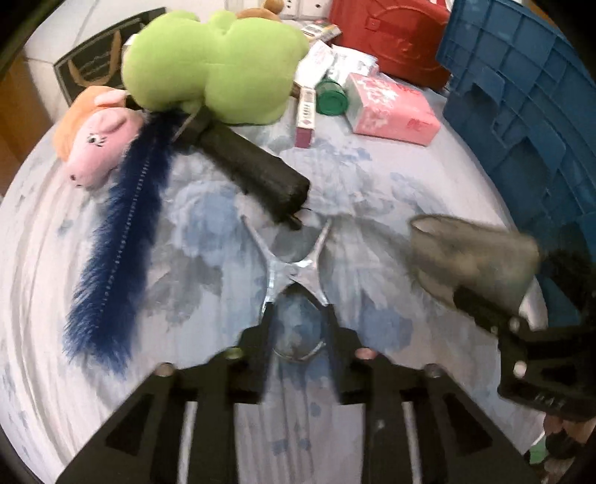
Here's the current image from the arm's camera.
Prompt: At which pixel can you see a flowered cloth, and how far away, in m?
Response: (373, 186), 0.248 meters

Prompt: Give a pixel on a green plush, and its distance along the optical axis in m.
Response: (212, 63), 0.187 meters

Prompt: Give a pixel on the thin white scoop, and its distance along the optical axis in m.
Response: I can't see the thin white scoop here.

